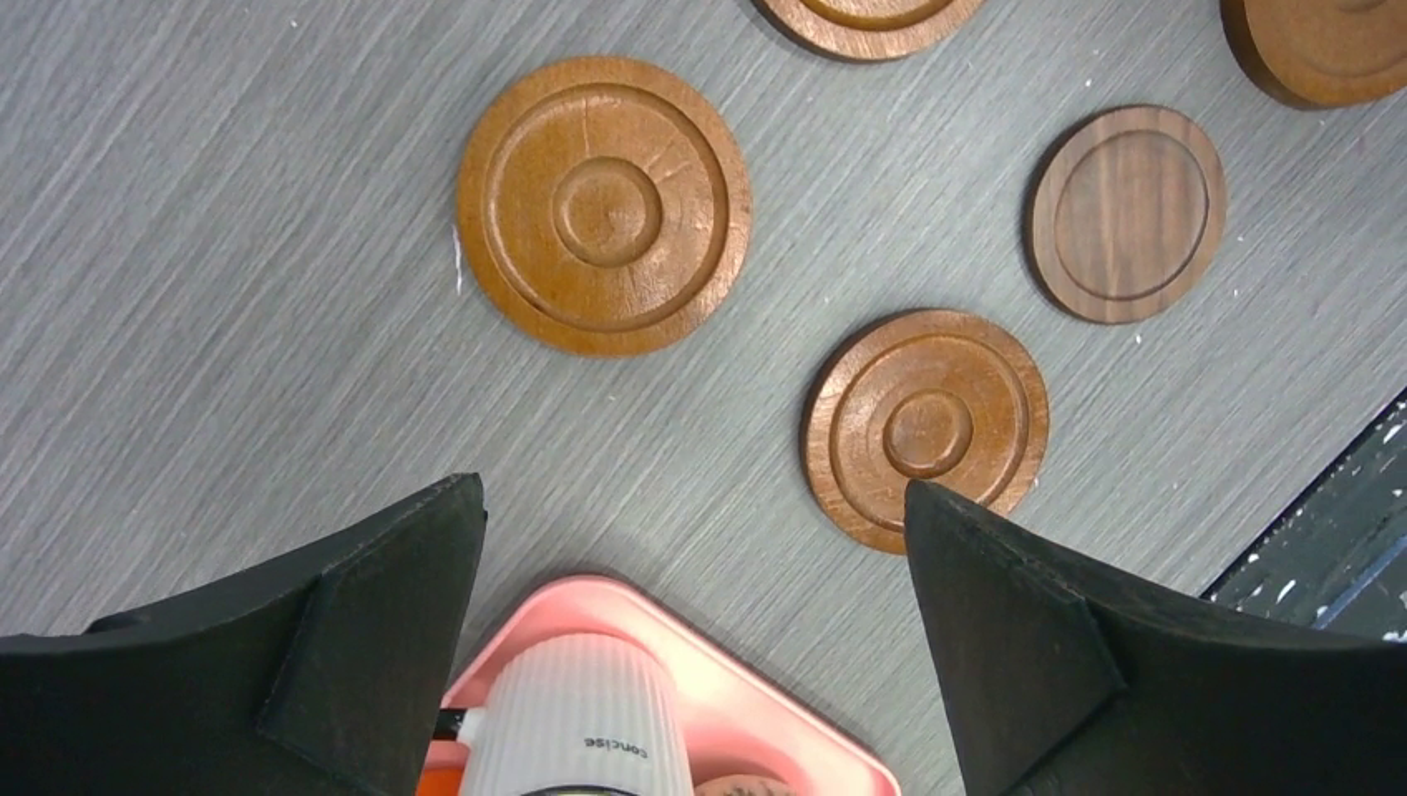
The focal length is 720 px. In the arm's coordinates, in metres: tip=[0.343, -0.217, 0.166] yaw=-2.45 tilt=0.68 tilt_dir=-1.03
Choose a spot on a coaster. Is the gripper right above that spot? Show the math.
Coaster: at (603, 174)
Where the gripper would land: (652, 374)
Offset right in the picture ≈ -0.019 m
Offset up in the picture ≈ 0.077 m
Picture right, in the arm's axes = (cos(yaw), sin(yaw)) = (cos(-2.45), sin(-2.45)) = (-0.770, -0.638)
Picture up, in the arm's axes = (-sin(yaw), cos(yaw)) = (0.638, -0.770)
Move = offset right * picture right + offset up * picture up = -0.019 * (-0.770, -0.638) + 0.077 * (0.638, -0.770) = (0.064, -0.047) m
New position = tip + move = (0.343, -0.217) + (0.064, -0.047) = (0.407, -0.264) m
Length of the move = sqrt(0.064^2 + (-0.047)^2) = 0.079 m
Lined up (within 0.02 m)? 0.079 >= 0.02, so no
